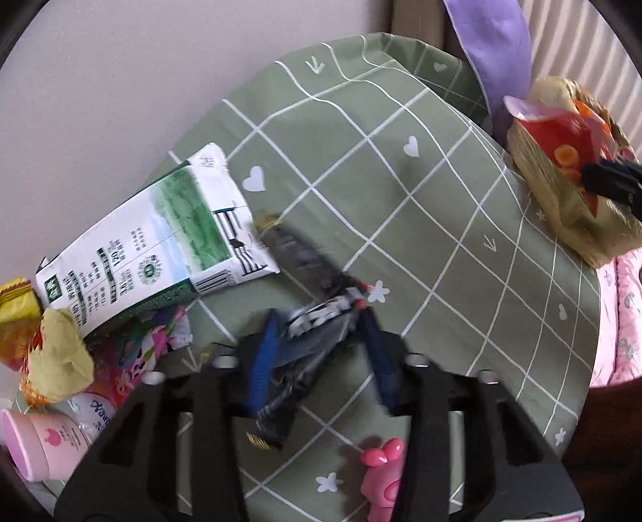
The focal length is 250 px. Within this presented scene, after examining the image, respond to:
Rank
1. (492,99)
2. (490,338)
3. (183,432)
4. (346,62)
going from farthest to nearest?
(492,99) → (346,62) → (490,338) → (183,432)

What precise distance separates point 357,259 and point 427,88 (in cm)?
14.9

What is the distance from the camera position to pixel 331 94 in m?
0.130

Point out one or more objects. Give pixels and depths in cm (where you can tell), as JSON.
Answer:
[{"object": "cloth", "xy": [421, 200], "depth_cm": 14.6}, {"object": "pink cup", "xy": [36, 441]}, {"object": "pink packet", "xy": [132, 357], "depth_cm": 8.8}]

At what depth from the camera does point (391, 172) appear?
5.59 inches

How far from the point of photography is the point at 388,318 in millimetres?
117

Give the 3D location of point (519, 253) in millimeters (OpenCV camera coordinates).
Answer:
(152, -2, 140)

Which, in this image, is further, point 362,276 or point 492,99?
point 492,99

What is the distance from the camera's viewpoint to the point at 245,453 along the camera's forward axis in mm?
83

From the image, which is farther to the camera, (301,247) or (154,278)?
(301,247)

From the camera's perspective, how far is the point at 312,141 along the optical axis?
131 mm

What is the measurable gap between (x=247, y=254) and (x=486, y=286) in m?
0.139

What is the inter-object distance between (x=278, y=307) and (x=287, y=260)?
2.3 centimetres

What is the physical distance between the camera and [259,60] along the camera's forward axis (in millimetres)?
139

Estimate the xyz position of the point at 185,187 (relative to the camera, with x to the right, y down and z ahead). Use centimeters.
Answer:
(-6.0, -3.2, 9.8)

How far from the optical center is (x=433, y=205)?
14.6 centimetres

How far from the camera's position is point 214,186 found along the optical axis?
10.7 centimetres

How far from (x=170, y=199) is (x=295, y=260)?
0.217ft
